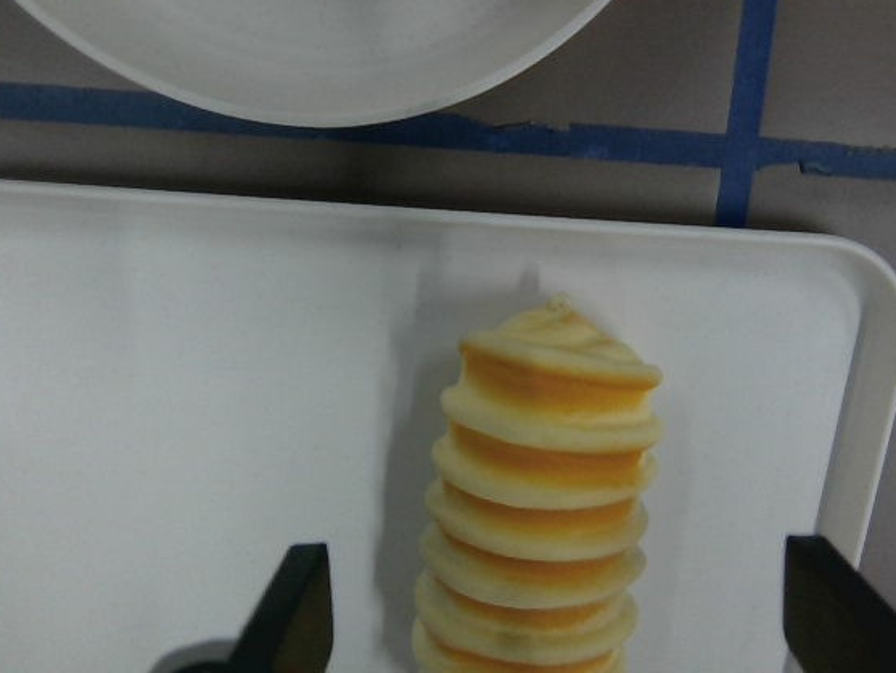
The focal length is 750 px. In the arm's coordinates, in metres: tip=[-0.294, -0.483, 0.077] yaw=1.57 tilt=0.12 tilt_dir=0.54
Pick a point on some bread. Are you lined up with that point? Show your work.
Bread: at (542, 480)
Where the gripper would land: (534, 480)
Gap right in the image ≈ 0.002 m
Gap up in the image ≈ -0.001 m
Image right, in the arm's axes = (cos(yaw), sin(yaw)) = (cos(1.57), sin(1.57)) = (0.001, 1.000)
Image up, in the arm's axes = (-sin(yaw), cos(yaw)) = (-1.000, 0.001)
Move = gap right · image right + gap up · image up = 0.002 · (0.001, 1.000) + (-0.001) · (-1.000, 0.001) = (0.001, 0.002) m
Goal = tip + move = (-0.294, -0.483) + (0.001, 0.002) = (-0.293, -0.481) m
Distance to move = √(0.001² + 0.002²) = 0.002 m
Lined up (within 0.02 m)? 0.002 < 0.02, so yes
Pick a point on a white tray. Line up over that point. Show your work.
White tray: at (172, 432)
Where the gripper would land: (534, 480)
Gap right in the image ≈ -0.107 m
Gap up in the image ≈ 0.000 m
Image right, in the arm's axes = (cos(yaw), sin(yaw)) = (cos(1.57), sin(1.57)) = (0.001, 1.000)
Image up, in the arm's axes = (-sin(yaw), cos(yaw)) = (-1.000, 0.001)
Move = gap right · image right + gap up · image up = -0.107 · (0.001, 1.000) + 0.000 · (-1.000, 0.001) = (0.000, -0.107) m
Goal = tip + move = (-0.294, -0.483) + (0.000, -0.107) = (-0.294, -0.590) m
Distance to move = √(0.000² + (-0.107)²) = 0.107 m
Already lined up (within 0.02 m)? 0.107 ≥ 0.02, so no
